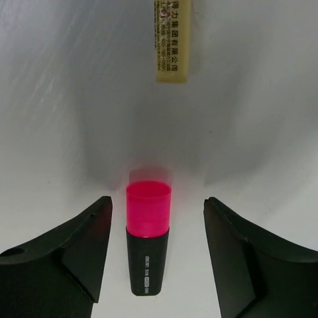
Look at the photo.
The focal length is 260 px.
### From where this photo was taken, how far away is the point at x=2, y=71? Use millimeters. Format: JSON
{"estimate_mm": 118}

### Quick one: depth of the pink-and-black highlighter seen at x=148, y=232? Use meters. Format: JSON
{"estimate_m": 0.157}

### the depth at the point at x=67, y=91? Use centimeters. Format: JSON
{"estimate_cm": 12.5}

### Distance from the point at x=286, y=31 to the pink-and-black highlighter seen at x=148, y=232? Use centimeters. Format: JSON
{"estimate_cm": 12.7}

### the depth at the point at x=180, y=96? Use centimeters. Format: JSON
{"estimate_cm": 13.0}

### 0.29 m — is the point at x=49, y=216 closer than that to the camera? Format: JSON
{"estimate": true}

